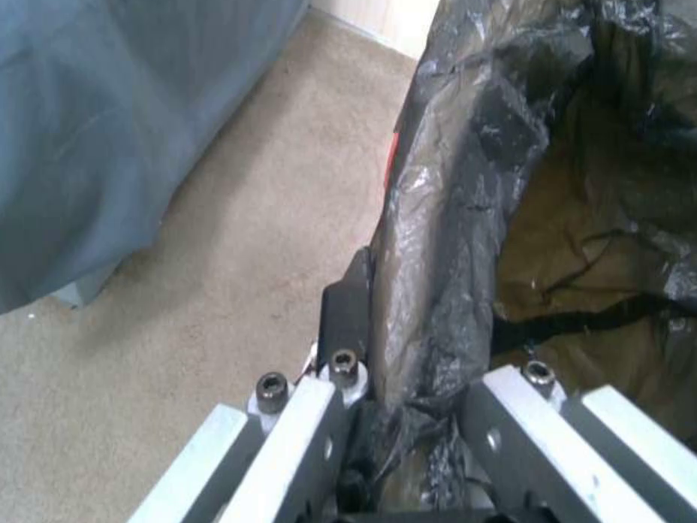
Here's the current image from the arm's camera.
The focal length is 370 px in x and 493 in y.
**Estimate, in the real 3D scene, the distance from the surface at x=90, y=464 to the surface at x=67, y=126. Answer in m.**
0.242 m.

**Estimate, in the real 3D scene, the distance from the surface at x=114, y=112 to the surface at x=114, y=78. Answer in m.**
0.018 m.

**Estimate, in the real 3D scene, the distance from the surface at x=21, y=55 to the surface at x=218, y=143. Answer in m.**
0.395 m.

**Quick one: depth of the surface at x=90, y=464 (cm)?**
34.0 cm.

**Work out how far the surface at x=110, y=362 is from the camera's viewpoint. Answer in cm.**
38.8 cm.

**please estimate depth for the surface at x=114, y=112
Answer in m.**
0.263 m.

